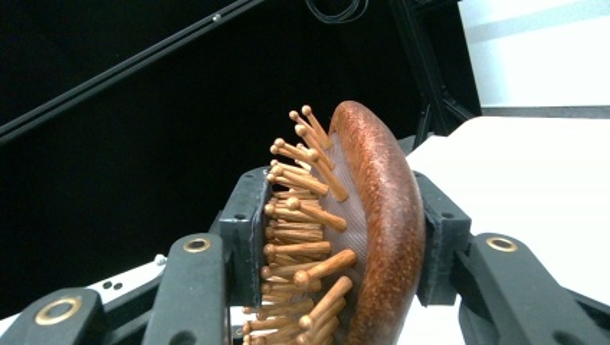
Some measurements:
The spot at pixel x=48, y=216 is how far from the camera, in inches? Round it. 41 inches, roughly.
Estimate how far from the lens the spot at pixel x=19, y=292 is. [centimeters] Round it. The depth is 104 centimeters.
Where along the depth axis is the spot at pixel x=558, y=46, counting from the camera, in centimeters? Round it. Roughly 117 centimeters from the viewpoint.
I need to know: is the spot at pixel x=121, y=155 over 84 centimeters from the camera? yes
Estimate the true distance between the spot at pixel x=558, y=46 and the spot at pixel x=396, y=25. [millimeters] I get 606 millimeters.
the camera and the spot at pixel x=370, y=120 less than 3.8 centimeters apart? no
